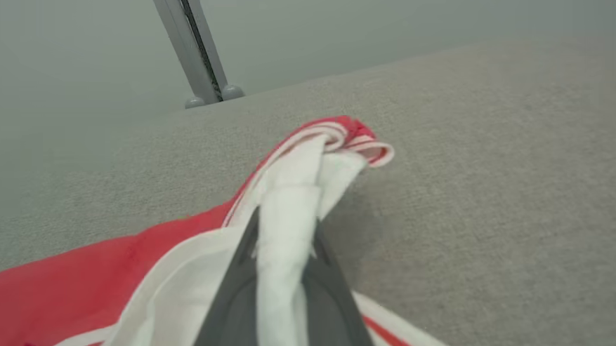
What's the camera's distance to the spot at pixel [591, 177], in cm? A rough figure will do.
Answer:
18 centimeters.
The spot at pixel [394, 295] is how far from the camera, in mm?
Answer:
The camera is 147 millimeters from the spot at pixel [394, 295].
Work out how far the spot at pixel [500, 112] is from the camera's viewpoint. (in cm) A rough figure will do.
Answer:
24 centimeters.
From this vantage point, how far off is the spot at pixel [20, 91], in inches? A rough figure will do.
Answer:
23 inches, roughly.
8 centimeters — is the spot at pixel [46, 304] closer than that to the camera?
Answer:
nope
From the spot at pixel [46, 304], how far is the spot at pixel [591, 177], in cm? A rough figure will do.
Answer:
They're about 29 centimeters apart.
